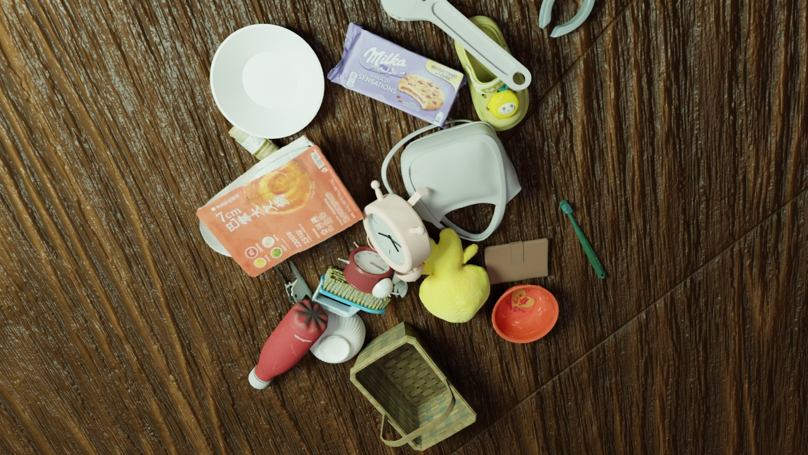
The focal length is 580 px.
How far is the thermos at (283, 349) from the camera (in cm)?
109.9
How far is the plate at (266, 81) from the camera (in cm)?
92.1
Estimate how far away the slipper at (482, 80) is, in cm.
92.4
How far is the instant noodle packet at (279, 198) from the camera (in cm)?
95.0
